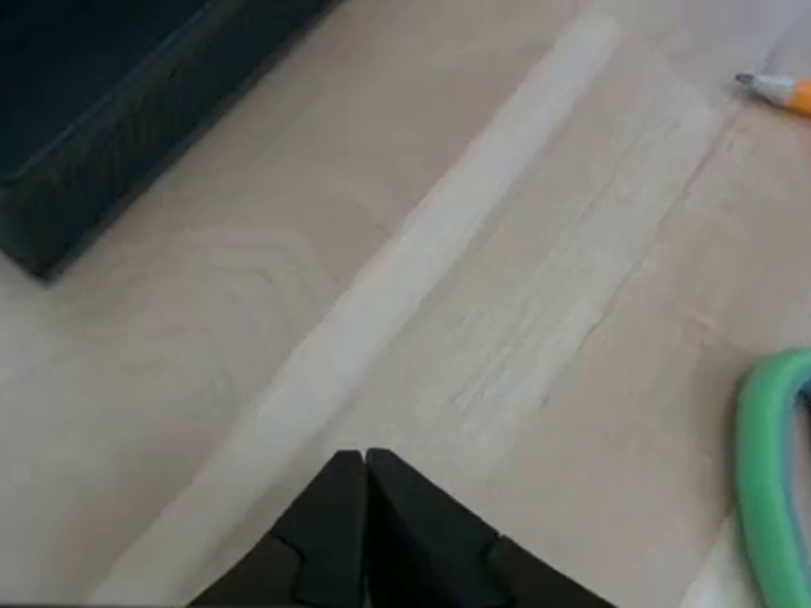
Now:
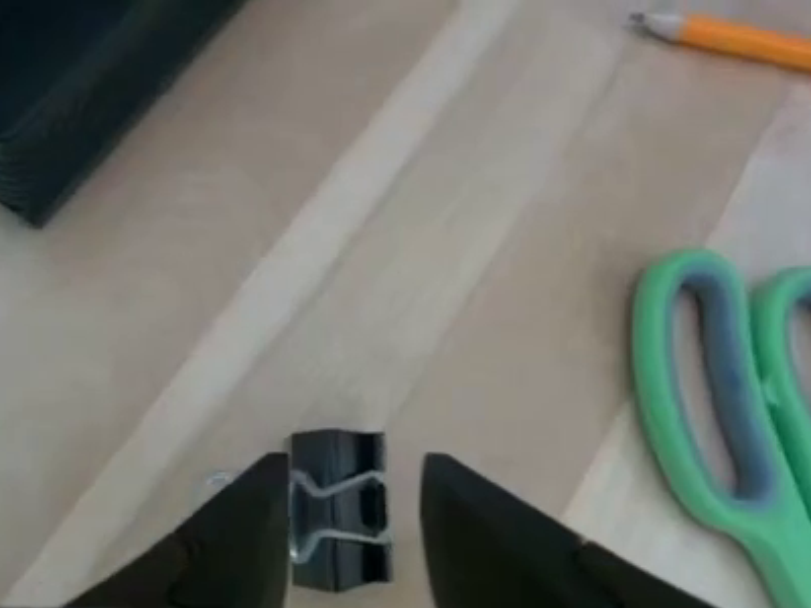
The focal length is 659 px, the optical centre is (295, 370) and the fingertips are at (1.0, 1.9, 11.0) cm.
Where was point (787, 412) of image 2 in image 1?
out of view
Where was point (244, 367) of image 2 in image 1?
[283, 458]
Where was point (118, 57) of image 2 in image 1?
[153, 91]
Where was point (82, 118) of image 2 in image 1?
[105, 160]
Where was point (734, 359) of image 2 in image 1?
out of view
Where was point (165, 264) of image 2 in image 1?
[195, 331]
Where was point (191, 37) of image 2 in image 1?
[241, 72]
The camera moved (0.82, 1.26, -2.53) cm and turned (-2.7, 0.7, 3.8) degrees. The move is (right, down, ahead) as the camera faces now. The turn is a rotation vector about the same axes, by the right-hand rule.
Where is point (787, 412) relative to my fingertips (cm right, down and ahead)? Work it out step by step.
Same point in image 1: out of view, so can't triangulate
Depth by eye ≈ 16.7 cm
Right of the camera = (x - centre x) × depth / focal length = (787 - 295) × 16.7 / 659 = 12.5 cm
Down from the camera = (y - centre y) × depth / focal length = (412 - 370) × 16.7 / 659 = 1.1 cm
From the fingertips = (right, down, depth) - fingertips = (12.5, 1.1, 16.7) - (1.0, 1.9, 11.0) = (11.5, -0.8, 5.7) cm
Between the fingers? no
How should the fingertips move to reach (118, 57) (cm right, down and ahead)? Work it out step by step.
Same point in image 1: (153, 91)
Lens distortion: small
Without the rotation = (153, 91) rotated by (2.7, -0.7, -3.8) degrees = (122, 63)
Disparity in y = 63 - 57 = 6 px, too small to triangulate
Depth by eye ≈ 12.5 cm
Right of the camera = (x - centre x) × depth / focal length = (118 - 295) × 12.5 / 659 = -3.4 cm
Down from the camera = (y - centre y) × depth / focal length = (57 - 370) × 12.5 / 659 = -5.9 cm
From the fingertips = (right, down, depth) - fingertips = (-3.4, -5.9, 12.5) - (1.0, 1.9, 11.0) = (-4.4, -7.8, 1.5) cm
Between the fingers? no
